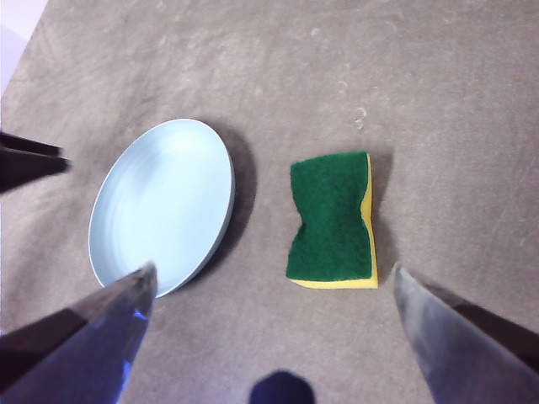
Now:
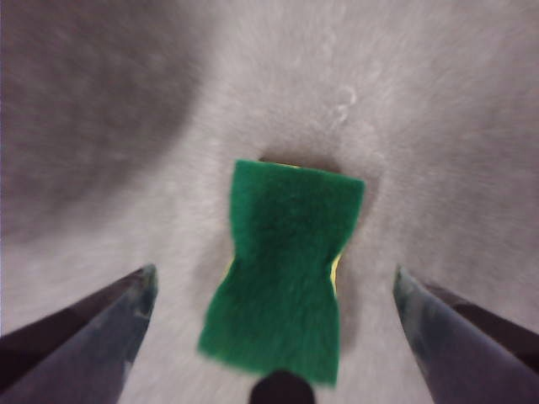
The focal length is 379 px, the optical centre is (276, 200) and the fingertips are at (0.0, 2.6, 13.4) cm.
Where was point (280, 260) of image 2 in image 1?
[322, 210]
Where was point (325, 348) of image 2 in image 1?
[358, 252]
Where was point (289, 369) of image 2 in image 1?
[338, 271]
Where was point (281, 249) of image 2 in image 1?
[321, 204]
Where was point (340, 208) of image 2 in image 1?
[354, 170]
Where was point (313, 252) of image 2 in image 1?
[342, 200]
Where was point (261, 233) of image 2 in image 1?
[309, 200]
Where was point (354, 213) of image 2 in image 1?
[364, 171]
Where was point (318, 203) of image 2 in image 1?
[339, 171]
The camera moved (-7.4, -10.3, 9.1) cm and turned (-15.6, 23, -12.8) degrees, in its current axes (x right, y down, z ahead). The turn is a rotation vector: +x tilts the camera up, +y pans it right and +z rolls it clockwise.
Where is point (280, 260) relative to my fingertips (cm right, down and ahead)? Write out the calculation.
Match in image 1: (322, 210)
Lens distortion: small
Corrected for the turn = (322, 210) rotated by (15.6, -23, 12.8) degrees = (175, 96)
Disparity in y = 96 - 260 = -164 px
Pixels from centre = 96 - 200 = -104 px
Depth = (focal length * move down - pixels from centre * move ahead) / disparity = (379 * (-10.3) - (-104) * 9.1) / (-164) = (-3903.7 - (-946.4)) / (-164) = -2957.3 / (-164) = 18.0 cm
Right of the camera = (x - centre x) * depth / focal length = (280 - 276) * 18.0 / 379 = 0.2 cm
Down from the camera = (y - centre y) * depth / focal length = (260 - 200) * 18.0 / 379 = 2.8 cm
From the fingertips = (right, down, depth) - fingertips = (0.2, 2.8, 18.0) - (0.0, 2.6, 13.4) = (0.2, 0.2, 4.6) cm
Between the fingers? no
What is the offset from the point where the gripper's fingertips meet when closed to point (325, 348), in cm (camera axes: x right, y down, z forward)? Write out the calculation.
Match in image 1: (358, 252)
Lens distortion: small
Corrected for the turn = (358, 252) rotated by (15.6, -23, 12.8) degrees = (202, 147)
Disparity in y = 147 - 348 = -201 px
Pixels from centre = 147 - 200 = -53 px
Depth = (focal length * move down - pixels from centre * move ahead) / disparity = (379 * (-10.3) - (-53) * 9.1) / (-201) = (-3903.7 - (-482.3)) / (-201) = -3421.4 / (-201) = 17.0 cm
Right of the camera = (x - centre x) * depth / focal length = (325 - 276) * 17.0 / 379 = 2.2 cm
Down from the camera = (y - centre y) * depth / focal length = (348 - 200) * 17.0 / 379 = 6.6 cm
From the fingertips = (right, down, depth) - fingertips = (2.2, 6.6, 17.0) - (0.0, 2.6, 13.4) = (2.2, 4.0, 3.6) cm
Between the fingers? no
